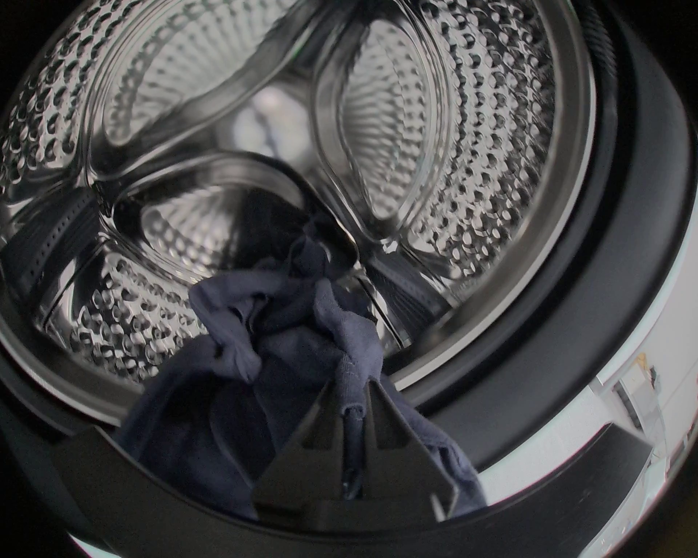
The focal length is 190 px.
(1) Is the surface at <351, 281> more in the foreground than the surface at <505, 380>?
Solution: No.
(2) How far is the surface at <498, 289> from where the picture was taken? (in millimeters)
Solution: 112
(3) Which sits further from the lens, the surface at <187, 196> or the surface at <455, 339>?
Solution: surface at <187, 196>
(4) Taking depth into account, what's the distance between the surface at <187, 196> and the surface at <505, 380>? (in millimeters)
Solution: 342
